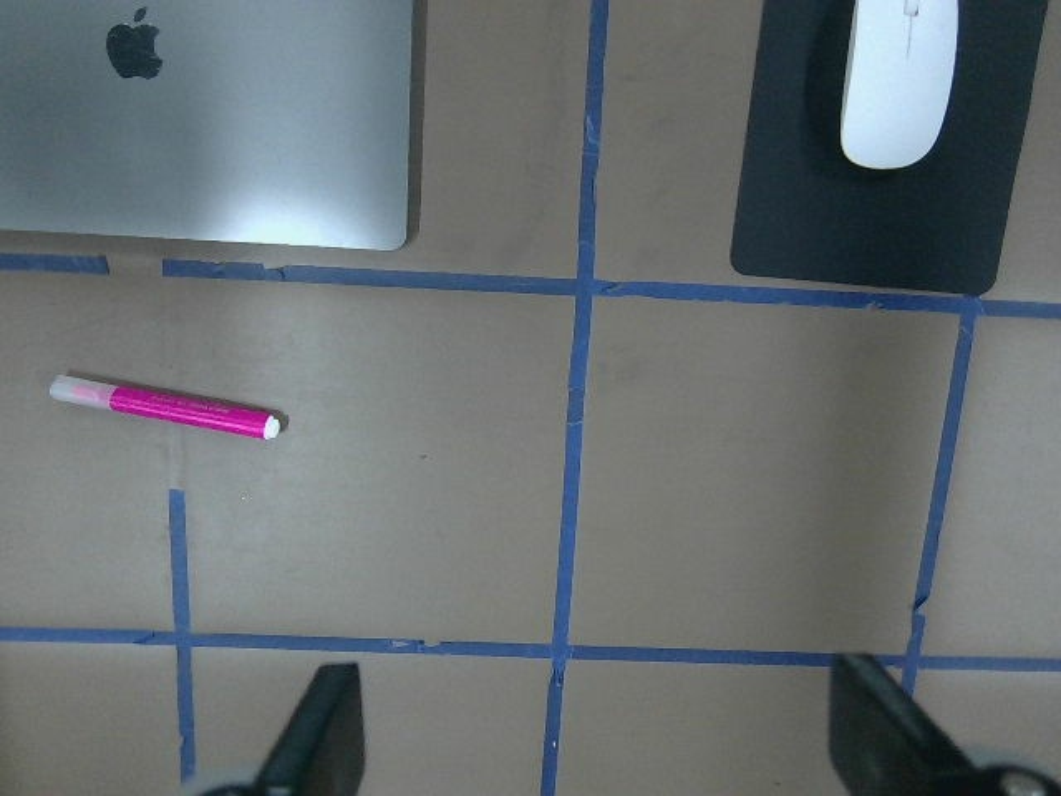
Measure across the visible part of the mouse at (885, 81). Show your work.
True size ≈ 6.0 cm
Endpoints: (844, 78), (950, 88)
Size in pixels = sqrt((950 - 844)^2 + (88 - 78)^2) = 106 px
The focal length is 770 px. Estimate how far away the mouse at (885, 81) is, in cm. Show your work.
Depth = focal length * true size / size in pixels = 770 * 6.0 / 106 = 43.6 cm
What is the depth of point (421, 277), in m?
0.458
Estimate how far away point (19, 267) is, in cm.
45.1
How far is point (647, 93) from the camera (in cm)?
44.1
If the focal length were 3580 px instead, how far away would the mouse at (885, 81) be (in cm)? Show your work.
Depth = focal length * true size / size in pixels = 3580 * 6.0 / 106 = 202.6 cm
